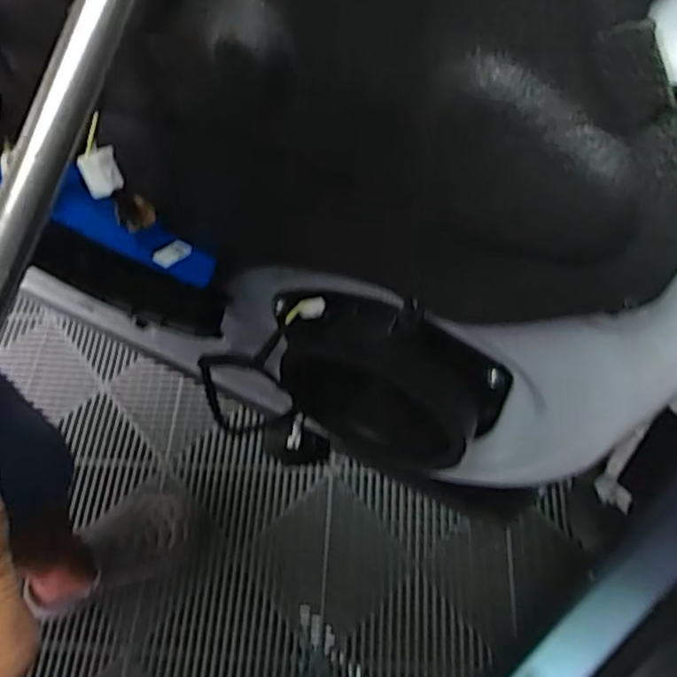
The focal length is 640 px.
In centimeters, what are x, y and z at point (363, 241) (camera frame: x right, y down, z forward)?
(1.3, -5.0, 33.0)

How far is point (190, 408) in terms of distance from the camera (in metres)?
1.157

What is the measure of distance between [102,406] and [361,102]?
1013 mm

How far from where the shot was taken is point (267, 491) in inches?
41.83

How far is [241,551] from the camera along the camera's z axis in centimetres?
101.9

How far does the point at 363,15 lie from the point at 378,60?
16 millimetres

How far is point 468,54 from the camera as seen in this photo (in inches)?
8.49

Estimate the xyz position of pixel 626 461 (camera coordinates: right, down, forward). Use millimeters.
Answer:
(298, 127, 662)

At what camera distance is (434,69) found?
0.736ft

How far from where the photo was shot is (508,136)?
22.4 centimetres

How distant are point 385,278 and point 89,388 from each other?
3.115ft

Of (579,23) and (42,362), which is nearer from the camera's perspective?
(579,23)

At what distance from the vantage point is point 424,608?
960mm

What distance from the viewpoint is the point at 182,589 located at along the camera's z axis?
0.995 meters

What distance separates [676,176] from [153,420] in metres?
1.047

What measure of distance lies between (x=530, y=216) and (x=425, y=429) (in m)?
0.219

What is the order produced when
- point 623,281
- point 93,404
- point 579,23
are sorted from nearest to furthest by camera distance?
1. point 579,23
2. point 623,281
3. point 93,404

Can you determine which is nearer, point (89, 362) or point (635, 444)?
point (635, 444)

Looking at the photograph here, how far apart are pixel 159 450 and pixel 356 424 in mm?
709

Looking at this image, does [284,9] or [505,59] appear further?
[284,9]

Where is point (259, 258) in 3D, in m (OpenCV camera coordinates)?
(-0.051, -0.052, 0.411)

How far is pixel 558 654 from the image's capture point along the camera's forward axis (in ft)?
1.758

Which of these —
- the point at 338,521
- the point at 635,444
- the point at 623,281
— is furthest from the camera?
the point at 338,521
